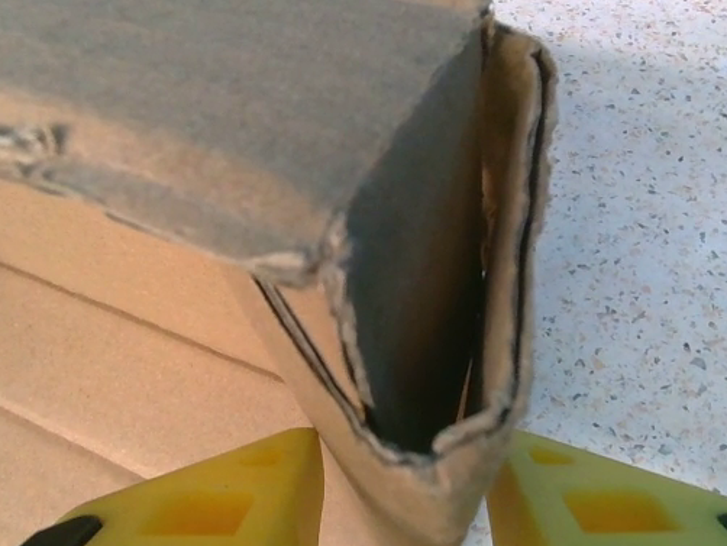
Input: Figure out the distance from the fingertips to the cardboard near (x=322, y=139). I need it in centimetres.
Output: 5.5
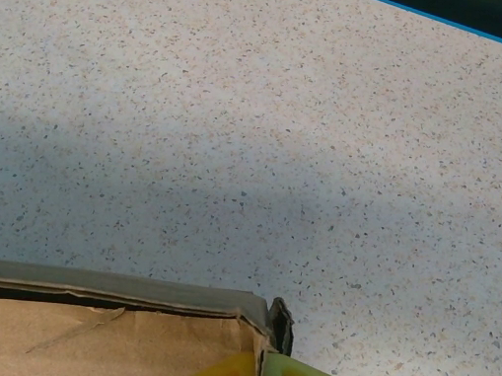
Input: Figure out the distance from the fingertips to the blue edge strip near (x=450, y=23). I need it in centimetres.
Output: 41.9
